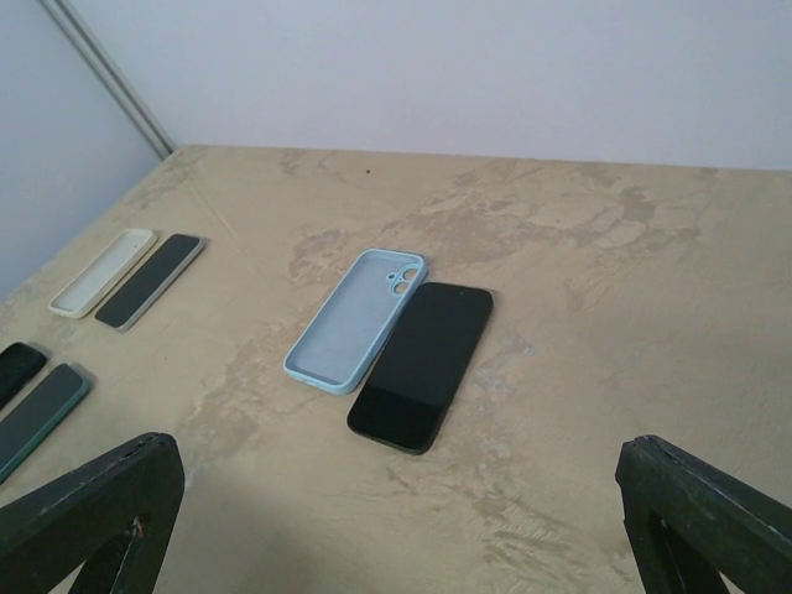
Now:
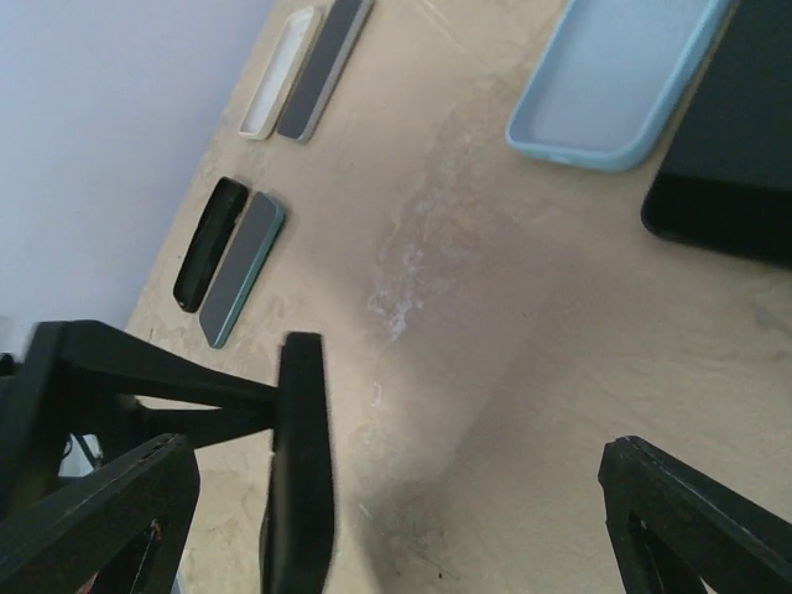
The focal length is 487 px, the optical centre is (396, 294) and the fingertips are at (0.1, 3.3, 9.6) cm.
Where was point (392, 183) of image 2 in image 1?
[199, 379]
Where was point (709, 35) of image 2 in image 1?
[386, 333]
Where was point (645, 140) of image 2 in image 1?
[353, 381]
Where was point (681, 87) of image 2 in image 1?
[372, 356]
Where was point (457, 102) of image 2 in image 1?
[255, 334]
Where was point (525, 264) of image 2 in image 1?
[283, 442]
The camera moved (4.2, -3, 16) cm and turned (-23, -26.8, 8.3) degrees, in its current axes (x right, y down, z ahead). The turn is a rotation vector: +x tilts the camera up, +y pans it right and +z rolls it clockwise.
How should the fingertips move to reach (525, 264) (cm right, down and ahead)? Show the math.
Match in image 1: (283, 442)
Lens distortion: small, but the shift is too small to rely on once the turn is undone
Depth: about 23.1 cm
Right of the camera = (x - centre x) * depth / focal length = (525 - 396) * 23.1 / 487 = 6.1 cm
Down from the camera = (y - centre y) * depth / focal length = (264 - 294) * 23.1 / 487 = -1.4 cm
From the fingertips = (right, down, depth) - fingertips = (6.1, -1.4, 23.1) - (0.1, 3.3, 9.6) = (6.0, -4.7, 13.5) cm
Between the fingers? no
